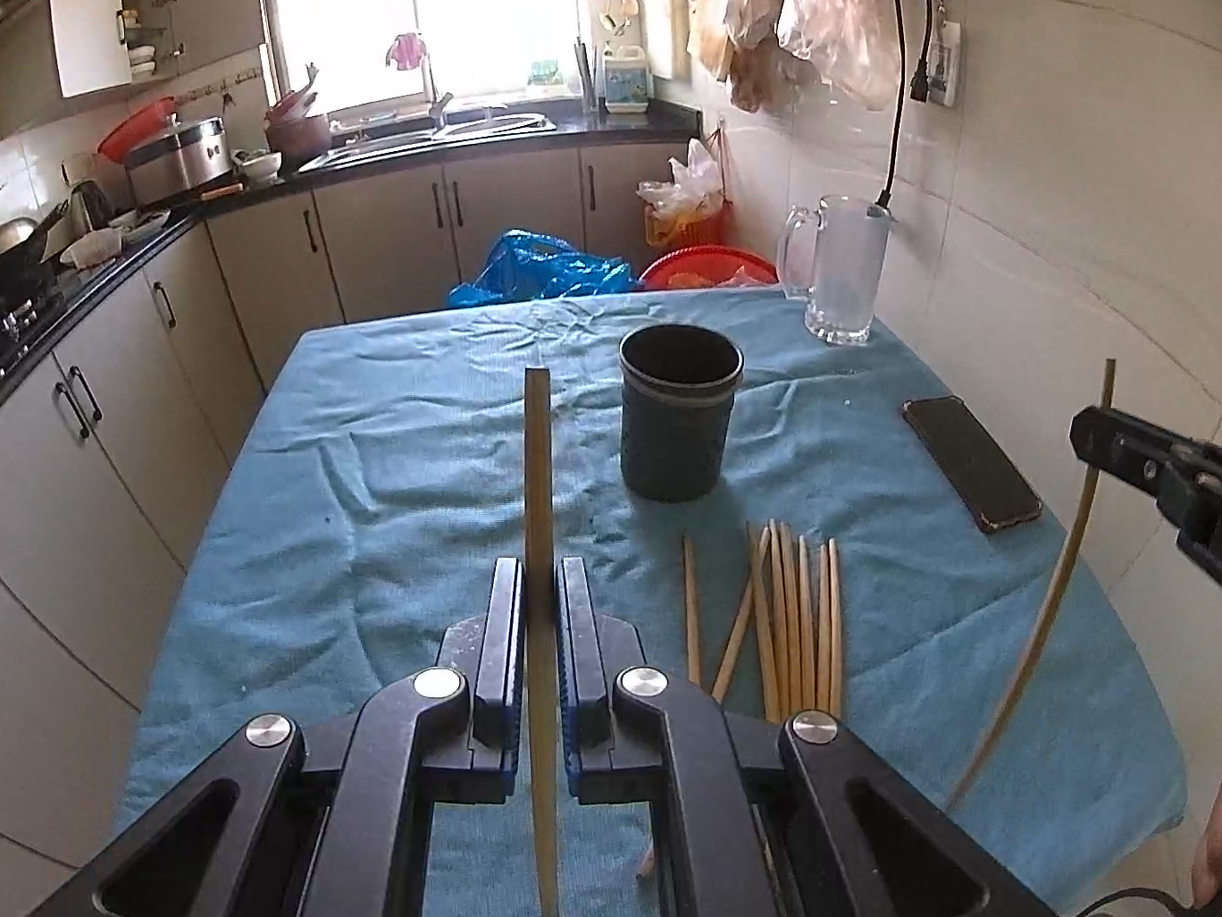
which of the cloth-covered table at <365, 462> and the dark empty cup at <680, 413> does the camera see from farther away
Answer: The cloth-covered table
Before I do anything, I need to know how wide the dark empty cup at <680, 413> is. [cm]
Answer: Approximately 7.2 cm
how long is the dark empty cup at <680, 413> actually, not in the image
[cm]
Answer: Approximately 12.5 cm
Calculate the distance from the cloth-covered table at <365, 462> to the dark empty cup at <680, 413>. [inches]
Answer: Approximately 10.0 in
